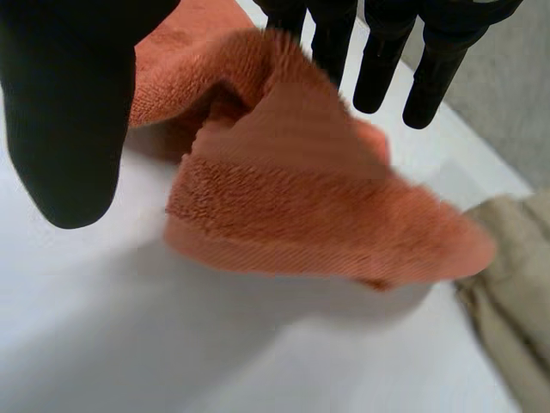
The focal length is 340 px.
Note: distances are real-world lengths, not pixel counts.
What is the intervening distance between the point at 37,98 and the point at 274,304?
152 mm

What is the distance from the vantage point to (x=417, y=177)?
0.358m

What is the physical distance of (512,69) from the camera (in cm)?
50.5

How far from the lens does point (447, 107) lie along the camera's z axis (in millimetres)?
570

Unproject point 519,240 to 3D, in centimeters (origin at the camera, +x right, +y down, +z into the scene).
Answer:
(17.2, 2.6, 23.3)

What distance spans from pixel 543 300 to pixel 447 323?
0.195 ft

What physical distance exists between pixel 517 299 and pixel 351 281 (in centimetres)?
11.4

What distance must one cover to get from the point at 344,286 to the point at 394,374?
2.23 inches

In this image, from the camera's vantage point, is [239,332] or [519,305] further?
[519,305]

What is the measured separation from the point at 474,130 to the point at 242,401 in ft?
1.911

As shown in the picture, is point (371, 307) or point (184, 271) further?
point (371, 307)

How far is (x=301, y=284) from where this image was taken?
0.200 metres

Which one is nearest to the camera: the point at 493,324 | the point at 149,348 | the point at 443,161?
the point at 149,348

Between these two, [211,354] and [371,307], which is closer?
[211,354]

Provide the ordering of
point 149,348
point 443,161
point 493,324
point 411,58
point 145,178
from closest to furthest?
point 149,348
point 145,178
point 493,324
point 443,161
point 411,58

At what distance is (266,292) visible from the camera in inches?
7.35

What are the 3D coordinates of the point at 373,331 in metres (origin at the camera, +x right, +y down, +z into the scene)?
(0.062, 0.078, 0.206)

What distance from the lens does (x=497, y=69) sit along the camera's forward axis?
20.35 inches

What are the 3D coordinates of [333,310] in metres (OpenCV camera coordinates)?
(0.037, 0.063, 0.201)

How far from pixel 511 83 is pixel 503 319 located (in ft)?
1.425

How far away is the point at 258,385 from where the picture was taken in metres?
0.159

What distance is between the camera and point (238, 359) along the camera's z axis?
0.162m

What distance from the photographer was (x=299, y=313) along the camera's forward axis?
7.45 inches
